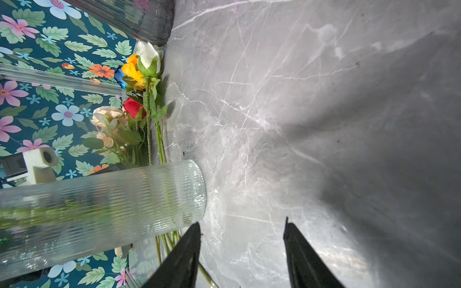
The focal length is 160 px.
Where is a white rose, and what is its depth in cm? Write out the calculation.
Pixel: (148, 51)
Edge pixels: (144, 66), (152, 46)
Size in pixels = √((152 − 144)² + (66 − 46)²) = 22 px
Physical size ≈ 4.0 cm
Depth = focal length × physical size ÷ size in pixels = 160 × 4.0 ÷ 22 = 29.1 cm
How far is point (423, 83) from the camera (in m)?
0.08
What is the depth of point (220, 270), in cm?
19.1
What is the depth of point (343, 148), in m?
0.10
